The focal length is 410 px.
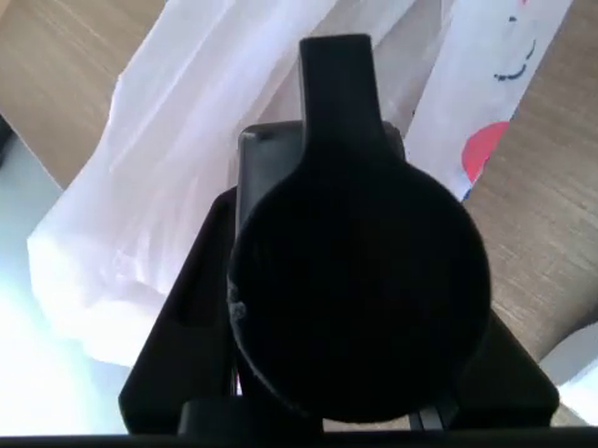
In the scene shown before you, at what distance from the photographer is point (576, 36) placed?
225 mm

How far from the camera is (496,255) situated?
0.222 meters

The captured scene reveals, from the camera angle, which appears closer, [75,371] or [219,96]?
[219,96]

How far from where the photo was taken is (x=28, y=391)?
1260 millimetres

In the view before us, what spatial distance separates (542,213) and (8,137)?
1771 mm

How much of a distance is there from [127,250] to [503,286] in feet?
0.658

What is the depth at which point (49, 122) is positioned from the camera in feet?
1.192

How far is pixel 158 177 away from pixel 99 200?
0.037 metres

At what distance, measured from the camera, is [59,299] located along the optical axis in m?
0.185

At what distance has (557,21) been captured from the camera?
0.226 metres

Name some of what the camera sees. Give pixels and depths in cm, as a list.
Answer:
- bag [158,213]: 23.5 cm

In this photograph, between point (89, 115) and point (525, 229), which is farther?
point (89, 115)

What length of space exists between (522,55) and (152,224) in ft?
0.739

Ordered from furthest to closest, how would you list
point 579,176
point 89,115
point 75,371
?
point 75,371 > point 89,115 > point 579,176

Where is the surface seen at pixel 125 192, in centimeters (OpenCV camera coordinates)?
(-9.7, -1.8, 22.1)

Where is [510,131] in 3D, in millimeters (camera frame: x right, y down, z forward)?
(114, -51, 228)

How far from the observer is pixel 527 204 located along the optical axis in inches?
8.67

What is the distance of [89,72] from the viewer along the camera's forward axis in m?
0.354
